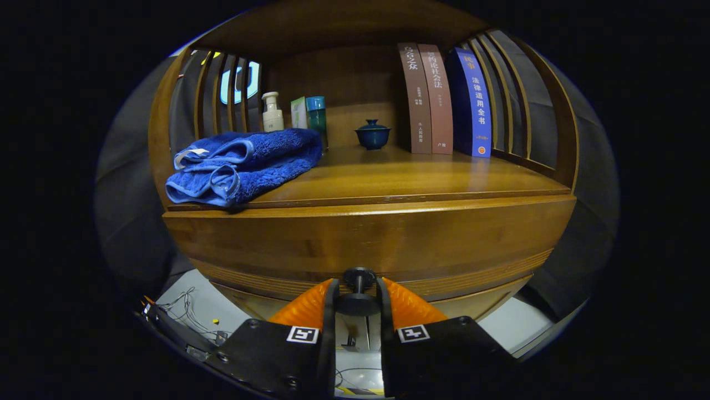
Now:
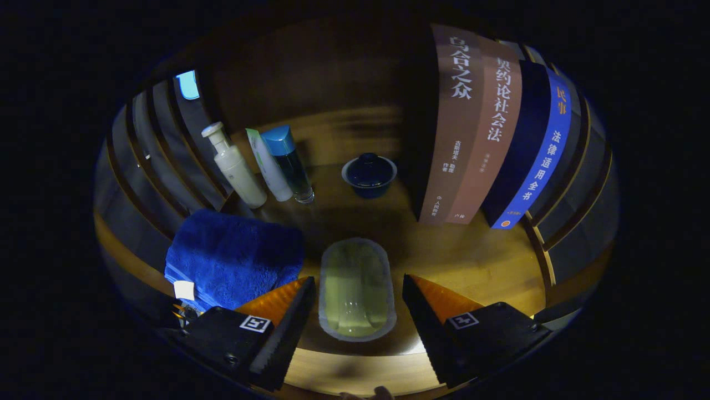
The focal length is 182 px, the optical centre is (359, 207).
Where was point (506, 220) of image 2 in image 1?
[480, 147]
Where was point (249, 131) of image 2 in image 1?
[294, 102]
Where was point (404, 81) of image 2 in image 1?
[393, 88]
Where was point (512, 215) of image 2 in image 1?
[482, 140]
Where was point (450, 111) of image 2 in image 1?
[410, 75]
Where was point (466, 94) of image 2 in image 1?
[415, 67]
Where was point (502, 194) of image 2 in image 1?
[466, 127]
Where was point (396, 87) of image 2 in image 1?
[389, 91]
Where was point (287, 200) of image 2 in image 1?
hidden
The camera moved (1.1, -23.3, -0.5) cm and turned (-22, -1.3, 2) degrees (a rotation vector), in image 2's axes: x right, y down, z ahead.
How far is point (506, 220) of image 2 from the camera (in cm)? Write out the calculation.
Match in image 1: (480, 147)
Lens distortion: too large to triangulate
Depth by eye ≈ 18.5 cm
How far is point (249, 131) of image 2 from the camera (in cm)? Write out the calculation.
Match in image 1: (294, 102)
Lens distortion: too large to triangulate
Depth by eye ≈ 20.2 cm
